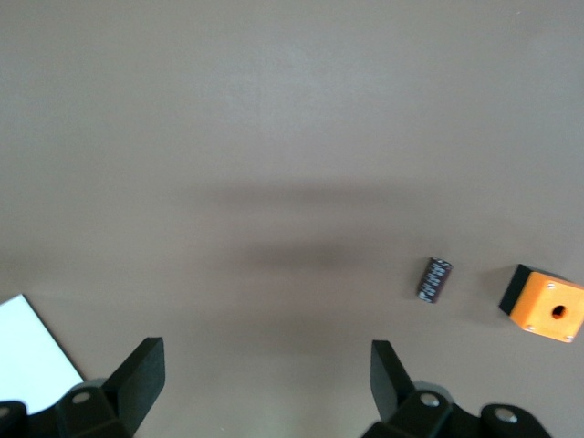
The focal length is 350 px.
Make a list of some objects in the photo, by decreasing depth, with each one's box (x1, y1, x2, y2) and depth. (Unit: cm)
- white rectangular panel: [0, 295, 83, 414]; 51.3 cm
- black cylindrical capacitor: [418, 257, 453, 303]; 50.0 cm
- orange and black box: [499, 265, 584, 343]; 46.6 cm

